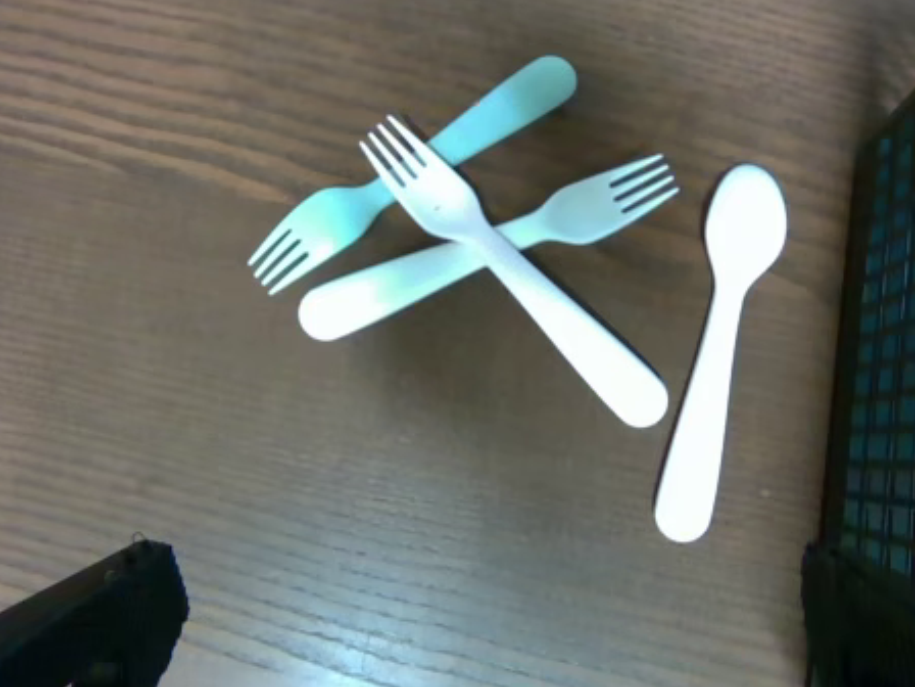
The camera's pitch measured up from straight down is 9 deg.
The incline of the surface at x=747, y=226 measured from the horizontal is 2 deg.
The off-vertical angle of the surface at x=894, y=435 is 7 deg.
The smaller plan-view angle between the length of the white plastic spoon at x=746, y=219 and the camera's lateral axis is 77 deg.
